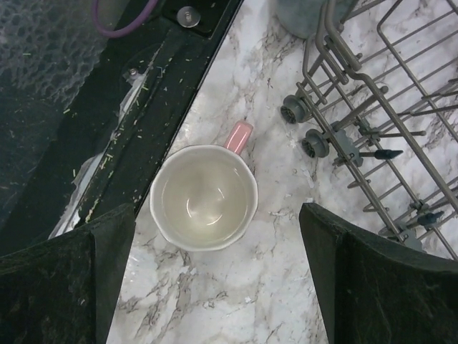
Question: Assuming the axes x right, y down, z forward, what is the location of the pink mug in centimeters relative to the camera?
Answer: (-3.0, 1.7, 32.4)

